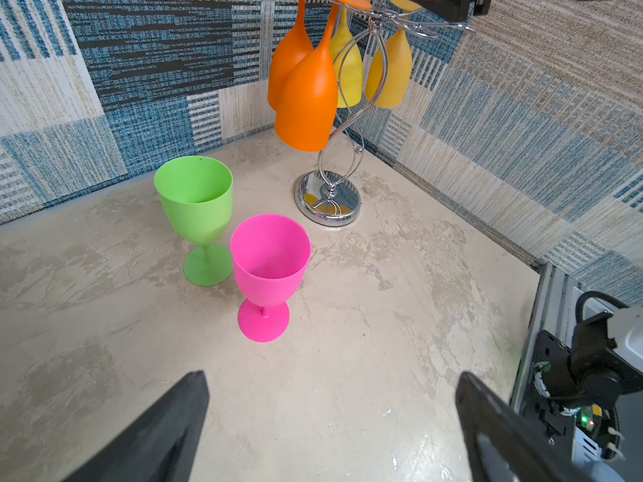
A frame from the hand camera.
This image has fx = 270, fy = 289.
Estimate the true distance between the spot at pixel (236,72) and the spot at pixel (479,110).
approx. 542 millimetres
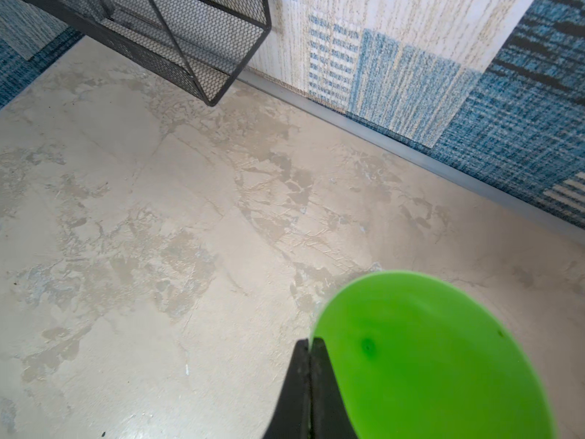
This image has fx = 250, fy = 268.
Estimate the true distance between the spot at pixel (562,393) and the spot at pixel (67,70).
approx. 762 millimetres
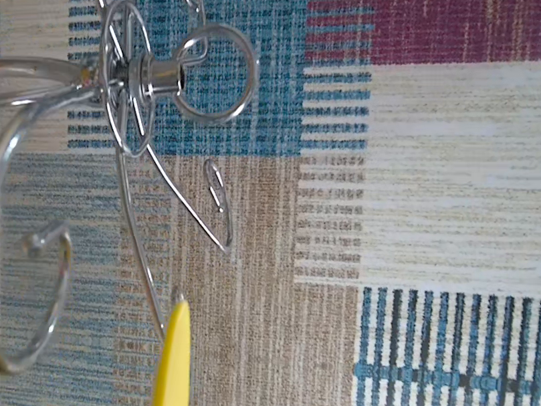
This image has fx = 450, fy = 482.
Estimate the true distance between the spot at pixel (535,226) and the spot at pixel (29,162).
approx. 509 millimetres
